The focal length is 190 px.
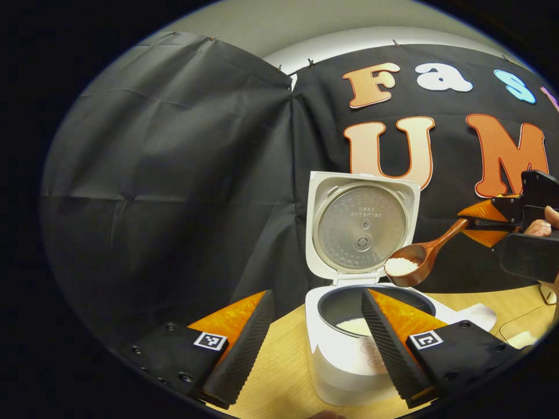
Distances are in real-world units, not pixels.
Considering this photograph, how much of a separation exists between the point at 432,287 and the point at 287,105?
3.937ft

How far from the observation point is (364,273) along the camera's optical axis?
362 millimetres

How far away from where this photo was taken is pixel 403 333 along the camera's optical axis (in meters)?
0.060

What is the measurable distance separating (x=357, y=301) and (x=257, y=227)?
47.7 cm

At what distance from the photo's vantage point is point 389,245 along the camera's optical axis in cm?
34.5

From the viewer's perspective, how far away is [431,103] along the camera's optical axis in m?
0.371

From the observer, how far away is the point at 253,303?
0.398 feet

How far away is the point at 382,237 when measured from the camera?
343mm

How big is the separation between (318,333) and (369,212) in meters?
0.267

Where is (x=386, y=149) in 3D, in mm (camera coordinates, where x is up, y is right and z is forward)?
(233, 349, 516)

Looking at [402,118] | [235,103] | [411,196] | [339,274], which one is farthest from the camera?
[235,103]

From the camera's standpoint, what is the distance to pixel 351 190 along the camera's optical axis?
0.329 m

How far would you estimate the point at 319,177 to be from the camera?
1.061 ft

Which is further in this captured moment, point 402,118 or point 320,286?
point 320,286

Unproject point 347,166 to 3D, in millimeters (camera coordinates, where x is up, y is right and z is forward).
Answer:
(193, 256, 665)

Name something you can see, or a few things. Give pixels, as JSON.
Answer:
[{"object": "white card", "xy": [476, 314]}, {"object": "wooden spoon", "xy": [424, 250]}, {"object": "white rice cooker", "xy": [346, 355]}, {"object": "light wooden table", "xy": [287, 361]}]

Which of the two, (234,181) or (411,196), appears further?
(234,181)

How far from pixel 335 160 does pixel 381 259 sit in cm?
51.3
